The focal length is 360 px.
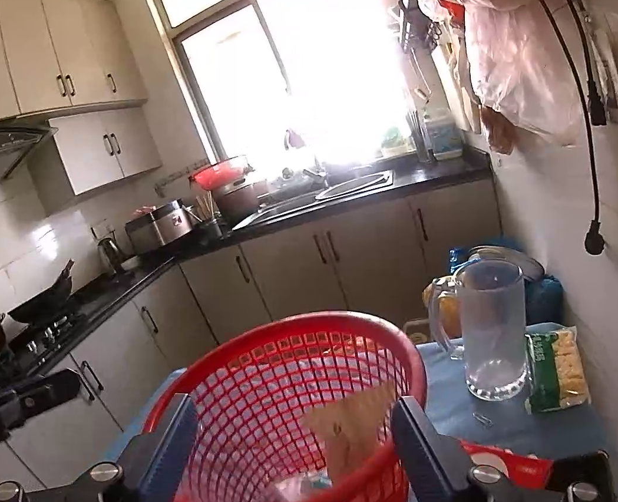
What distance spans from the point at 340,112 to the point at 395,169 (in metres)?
0.46

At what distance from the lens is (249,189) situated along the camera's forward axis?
1.89 m

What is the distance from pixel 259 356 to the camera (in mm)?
320

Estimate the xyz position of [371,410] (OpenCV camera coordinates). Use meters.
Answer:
(0.047, 0.115, 0.243)

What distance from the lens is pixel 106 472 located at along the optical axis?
6.7 cm

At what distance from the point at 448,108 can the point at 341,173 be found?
637 millimetres

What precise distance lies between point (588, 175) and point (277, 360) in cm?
55.0

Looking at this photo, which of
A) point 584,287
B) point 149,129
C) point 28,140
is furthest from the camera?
point 149,129

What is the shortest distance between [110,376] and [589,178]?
1.47 m

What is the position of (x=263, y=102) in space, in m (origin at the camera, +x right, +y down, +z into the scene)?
(-0.246, -0.849, 1.928)

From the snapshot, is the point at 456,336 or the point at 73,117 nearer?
the point at 456,336

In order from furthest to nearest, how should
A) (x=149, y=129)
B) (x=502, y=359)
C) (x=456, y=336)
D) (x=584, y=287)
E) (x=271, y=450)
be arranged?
(x=149, y=129) → (x=456, y=336) → (x=584, y=287) → (x=502, y=359) → (x=271, y=450)

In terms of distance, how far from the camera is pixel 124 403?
44.90 inches

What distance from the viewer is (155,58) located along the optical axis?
1846mm

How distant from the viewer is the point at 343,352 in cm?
30.2

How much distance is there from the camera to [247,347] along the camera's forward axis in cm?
31.9

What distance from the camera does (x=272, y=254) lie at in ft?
5.03

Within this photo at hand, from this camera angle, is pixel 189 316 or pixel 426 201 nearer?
pixel 426 201

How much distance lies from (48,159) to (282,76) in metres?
1.28

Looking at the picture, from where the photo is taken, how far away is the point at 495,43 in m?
0.43

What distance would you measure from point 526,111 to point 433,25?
988mm

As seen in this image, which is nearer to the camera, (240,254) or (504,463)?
(504,463)

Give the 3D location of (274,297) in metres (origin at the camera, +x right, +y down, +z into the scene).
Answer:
(-0.153, 0.209, 1.607)
